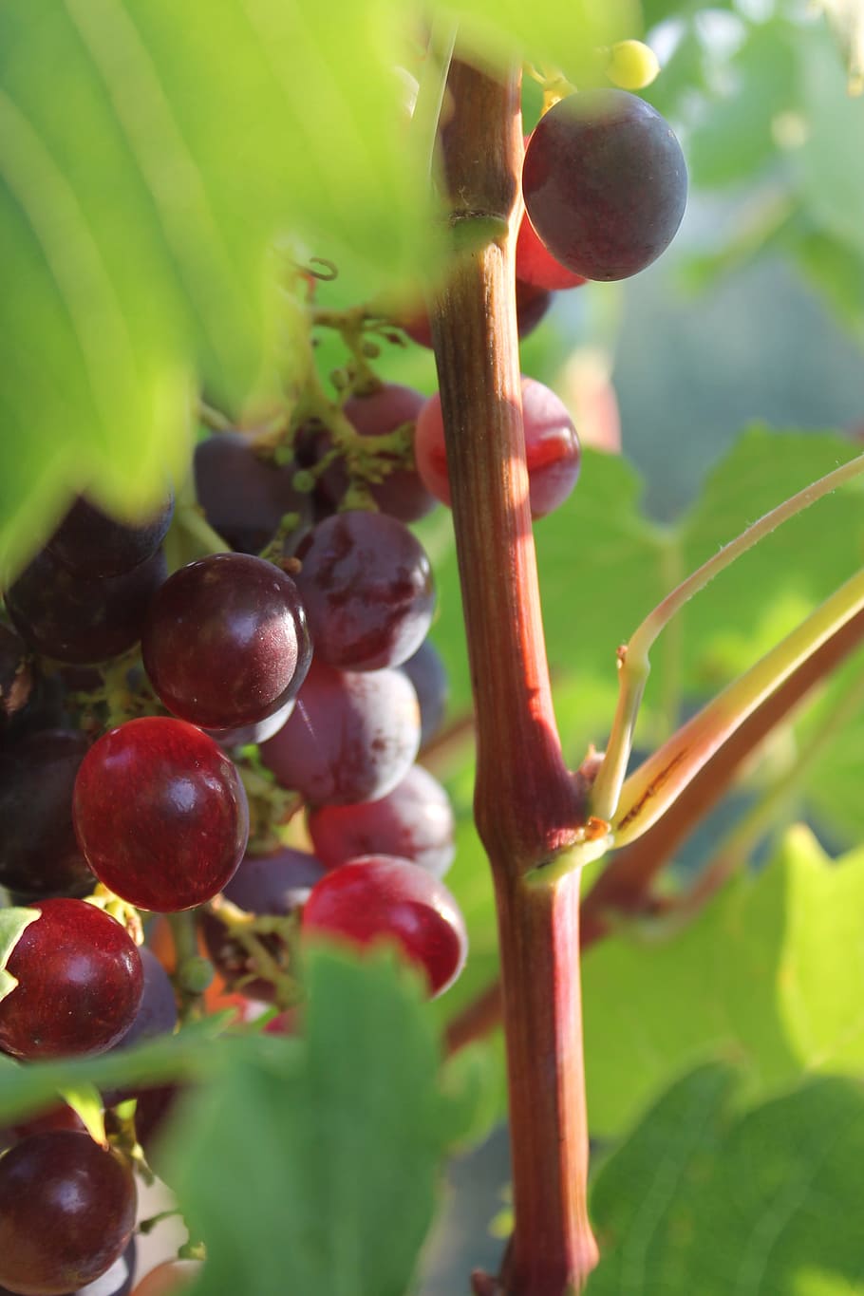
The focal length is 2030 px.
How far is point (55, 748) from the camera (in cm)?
22.4
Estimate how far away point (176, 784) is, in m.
0.215
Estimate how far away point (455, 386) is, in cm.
21.3
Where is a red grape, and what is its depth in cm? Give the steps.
Position in the image: (604, 183)
Edges: (594, 89), (613, 277)
Size in pixels = √((613 − 594)² + (277 − 89)²) = 189 px
Actual size ≈ 2.0 cm
Depth = focal length × actual size / size in pixels = 2030 × 2.0 / 189 = 21.5 cm
